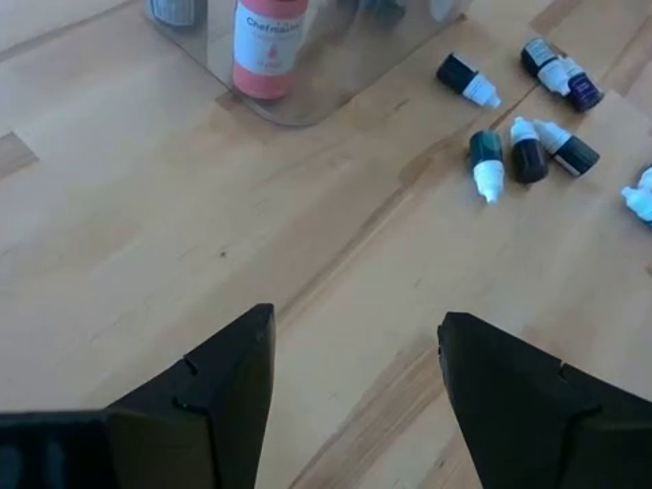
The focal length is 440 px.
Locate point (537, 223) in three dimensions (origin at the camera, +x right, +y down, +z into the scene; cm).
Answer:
(13.3, -1.3, 27.8)

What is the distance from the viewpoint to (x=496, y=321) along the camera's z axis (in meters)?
0.24

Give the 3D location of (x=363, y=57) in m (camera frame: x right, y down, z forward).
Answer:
(0.026, -0.130, 0.307)

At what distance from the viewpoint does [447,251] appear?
25.2 cm

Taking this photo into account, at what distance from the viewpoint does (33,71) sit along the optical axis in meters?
0.24

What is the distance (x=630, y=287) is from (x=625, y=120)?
15.1 cm

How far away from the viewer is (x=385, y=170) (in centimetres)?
26.8

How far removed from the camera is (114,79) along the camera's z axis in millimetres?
251

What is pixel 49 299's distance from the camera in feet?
0.63

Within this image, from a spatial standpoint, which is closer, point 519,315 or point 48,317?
point 48,317

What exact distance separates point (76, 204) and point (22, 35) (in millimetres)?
118

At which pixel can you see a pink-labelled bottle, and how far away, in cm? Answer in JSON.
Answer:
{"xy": [268, 49], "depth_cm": 23.0}

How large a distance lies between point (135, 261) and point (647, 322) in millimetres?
292

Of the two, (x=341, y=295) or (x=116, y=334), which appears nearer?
(x=116, y=334)

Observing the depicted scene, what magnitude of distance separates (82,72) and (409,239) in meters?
0.21

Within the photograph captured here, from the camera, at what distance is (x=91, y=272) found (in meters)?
0.20

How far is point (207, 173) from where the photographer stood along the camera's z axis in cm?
23.9

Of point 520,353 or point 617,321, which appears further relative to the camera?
point 617,321
